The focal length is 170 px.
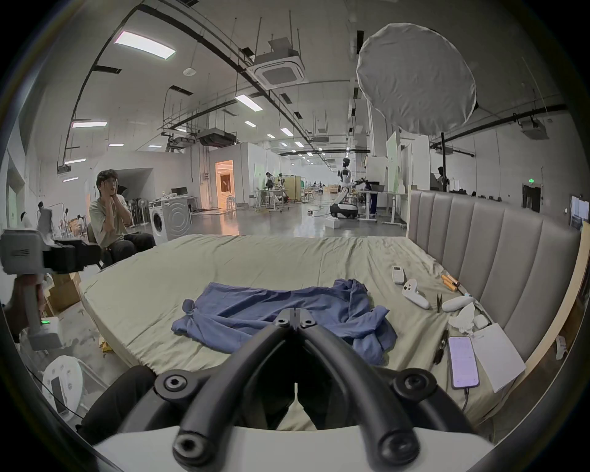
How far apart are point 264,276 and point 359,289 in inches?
15.24

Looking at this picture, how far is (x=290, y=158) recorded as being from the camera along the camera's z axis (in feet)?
22.766

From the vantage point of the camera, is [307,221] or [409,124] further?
[307,221]

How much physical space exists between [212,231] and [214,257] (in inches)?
123.91

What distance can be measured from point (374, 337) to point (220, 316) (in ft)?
1.417

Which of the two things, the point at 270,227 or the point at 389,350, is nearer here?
the point at 389,350

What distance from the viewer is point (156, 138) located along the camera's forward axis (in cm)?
493.4

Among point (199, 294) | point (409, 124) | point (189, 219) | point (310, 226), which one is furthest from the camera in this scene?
point (310, 226)

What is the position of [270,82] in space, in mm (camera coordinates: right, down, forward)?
(-521, -3256, 2739)

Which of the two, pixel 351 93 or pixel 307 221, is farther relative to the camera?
pixel 351 93

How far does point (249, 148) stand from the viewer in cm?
634.6

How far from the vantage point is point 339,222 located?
346.2 centimetres

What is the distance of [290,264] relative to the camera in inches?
32.19

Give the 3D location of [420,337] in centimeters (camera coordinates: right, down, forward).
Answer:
(32.2, 26.0, 32.4)

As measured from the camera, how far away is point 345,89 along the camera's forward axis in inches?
181.50

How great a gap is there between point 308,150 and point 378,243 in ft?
21.875

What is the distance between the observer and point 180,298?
20.99 inches

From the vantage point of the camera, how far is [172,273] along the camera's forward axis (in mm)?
714

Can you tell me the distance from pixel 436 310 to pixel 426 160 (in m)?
2.662

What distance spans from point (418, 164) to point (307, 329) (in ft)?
11.117

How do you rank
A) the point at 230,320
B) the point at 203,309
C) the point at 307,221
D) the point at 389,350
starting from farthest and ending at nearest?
the point at 307,221, the point at 203,309, the point at 230,320, the point at 389,350

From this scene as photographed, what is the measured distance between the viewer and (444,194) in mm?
619

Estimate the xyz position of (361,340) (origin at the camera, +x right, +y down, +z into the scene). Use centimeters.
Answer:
(15.8, 24.6, 34.8)
